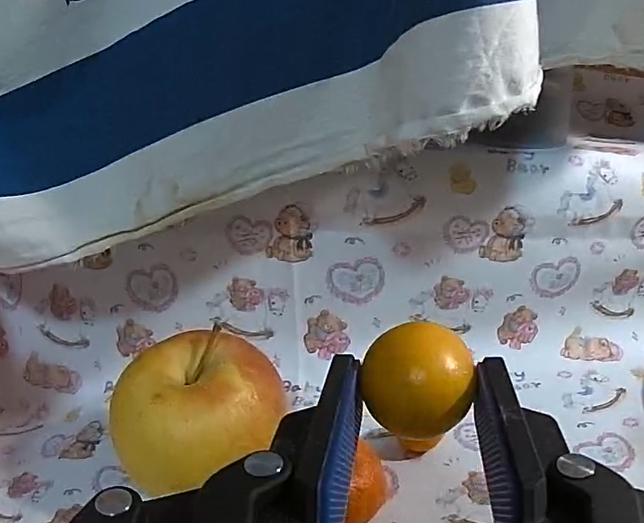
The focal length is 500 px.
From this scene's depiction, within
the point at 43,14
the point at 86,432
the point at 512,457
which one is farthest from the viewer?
the point at 86,432

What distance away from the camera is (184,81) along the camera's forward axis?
9.24 inches

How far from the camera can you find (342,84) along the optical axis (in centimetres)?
23.4

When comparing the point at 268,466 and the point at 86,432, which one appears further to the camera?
the point at 86,432

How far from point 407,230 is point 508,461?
0.230 metres

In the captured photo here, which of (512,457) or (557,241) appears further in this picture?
(557,241)

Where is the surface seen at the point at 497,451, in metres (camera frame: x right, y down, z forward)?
(0.031, 0.035, 0.083)

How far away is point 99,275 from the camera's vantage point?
30.9 cm

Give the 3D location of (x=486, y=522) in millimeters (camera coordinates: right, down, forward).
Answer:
(71, 122, 201)

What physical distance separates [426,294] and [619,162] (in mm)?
155

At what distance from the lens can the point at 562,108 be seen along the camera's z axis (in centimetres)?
30.3

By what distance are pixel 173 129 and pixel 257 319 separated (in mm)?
139

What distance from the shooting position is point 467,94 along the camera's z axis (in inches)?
7.35

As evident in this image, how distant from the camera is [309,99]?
237mm

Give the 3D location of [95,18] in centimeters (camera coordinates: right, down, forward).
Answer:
(-13.0, -12.8, 23.1)

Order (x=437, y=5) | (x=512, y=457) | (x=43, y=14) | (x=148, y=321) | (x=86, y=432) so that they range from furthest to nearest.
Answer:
(x=148, y=321), (x=86, y=432), (x=43, y=14), (x=437, y=5), (x=512, y=457)

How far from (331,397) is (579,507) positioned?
0.053 meters

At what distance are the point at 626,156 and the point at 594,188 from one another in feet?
0.125

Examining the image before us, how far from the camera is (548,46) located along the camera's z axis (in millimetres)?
236

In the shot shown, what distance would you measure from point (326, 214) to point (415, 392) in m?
0.200

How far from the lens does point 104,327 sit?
31.8 cm

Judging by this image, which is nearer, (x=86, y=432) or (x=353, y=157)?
(x=353, y=157)

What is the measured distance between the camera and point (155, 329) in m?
0.323
